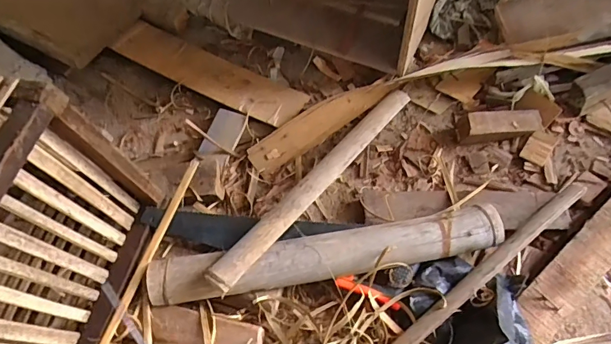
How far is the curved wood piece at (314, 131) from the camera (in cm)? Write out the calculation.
Endpoints: (258, 171), (390, 81)
Actual span ≈ 29.1 cm
Span in pixels = √((390 - 258)² + (171 - 81)²) = 160 px
Focal length ≈ 440 px
Distance from the camera = focal length × actual span / span in pixels = 440 × 29.1 / 160 = 80.0 cm
